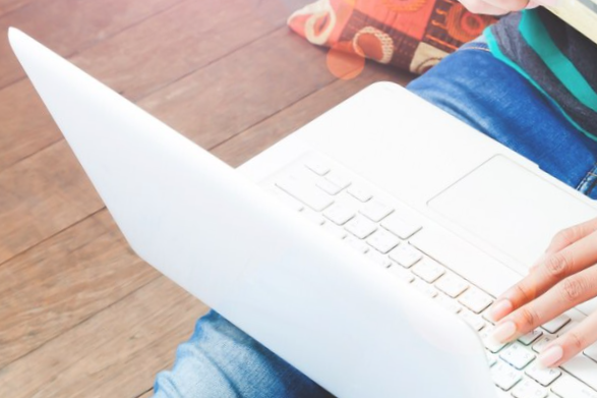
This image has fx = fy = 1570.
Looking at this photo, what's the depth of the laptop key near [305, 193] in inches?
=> Around 34.7 in.
